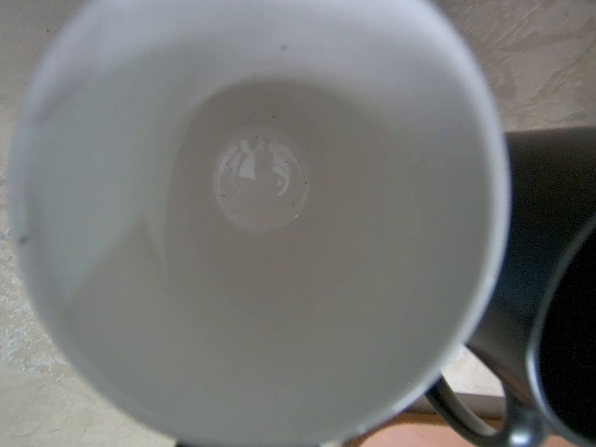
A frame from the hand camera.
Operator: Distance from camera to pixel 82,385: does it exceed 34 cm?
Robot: No.
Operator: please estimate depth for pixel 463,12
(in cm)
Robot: 14.1
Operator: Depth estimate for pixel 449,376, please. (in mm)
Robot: 202
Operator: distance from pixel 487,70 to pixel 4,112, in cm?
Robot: 25.8
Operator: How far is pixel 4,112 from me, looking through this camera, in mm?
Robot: 110
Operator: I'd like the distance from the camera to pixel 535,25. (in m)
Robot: 0.149
